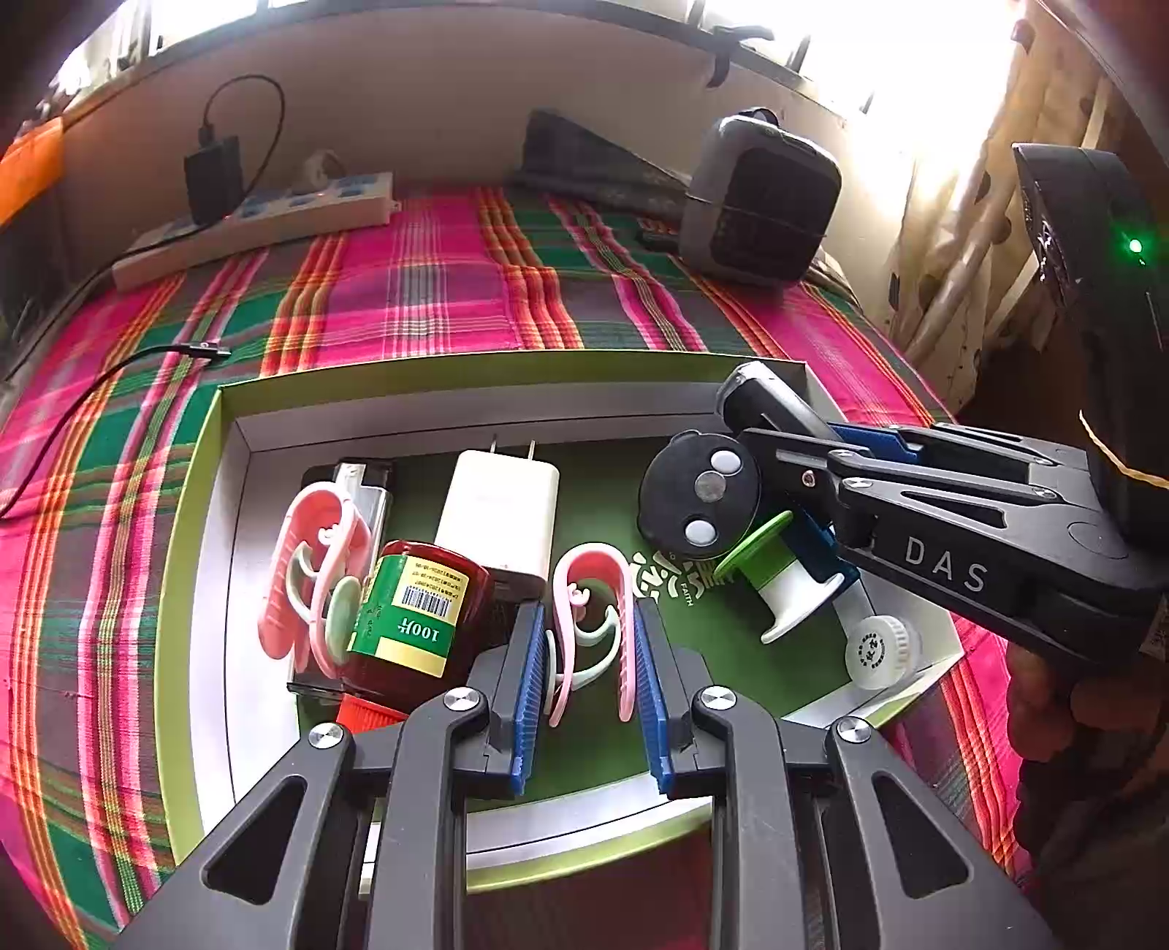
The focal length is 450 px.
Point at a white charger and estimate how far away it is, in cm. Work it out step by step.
Location: (501, 512)
Edge pixels: (441, 515), (552, 535)
Size in pixels = sqrt((552 - 441)^2 + (535 - 515)^2) = 113 px
Real size ≈ 3.2 cm
Distance = focal length * real size / size in pixels = 450 * 3.2 / 113 = 12.7 cm
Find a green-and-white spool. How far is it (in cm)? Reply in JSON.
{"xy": [775, 578], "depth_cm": 13.4}
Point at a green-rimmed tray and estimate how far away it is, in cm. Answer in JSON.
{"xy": [220, 468], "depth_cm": 11.2}
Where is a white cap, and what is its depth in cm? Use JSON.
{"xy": [877, 651], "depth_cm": 12.5}
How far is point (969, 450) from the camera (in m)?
0.110
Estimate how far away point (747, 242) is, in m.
0.275
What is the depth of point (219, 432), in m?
0.112
